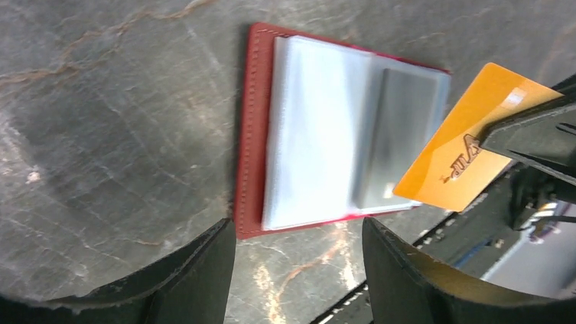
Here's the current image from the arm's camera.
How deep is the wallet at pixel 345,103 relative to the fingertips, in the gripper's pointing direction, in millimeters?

I'd say 65 millimeters.

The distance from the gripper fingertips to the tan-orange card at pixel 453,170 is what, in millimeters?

100 millimeters, roughly.

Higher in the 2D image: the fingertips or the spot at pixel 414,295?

In the 2D image, the fingertips appear higher than the spot at pixel 414,295.

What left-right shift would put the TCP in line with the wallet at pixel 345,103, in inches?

My estimate is 1.0 inches right.

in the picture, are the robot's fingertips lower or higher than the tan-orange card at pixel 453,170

In the picture, the robot's fingertips appear lower than the tan-orange card at pixel 453,170.

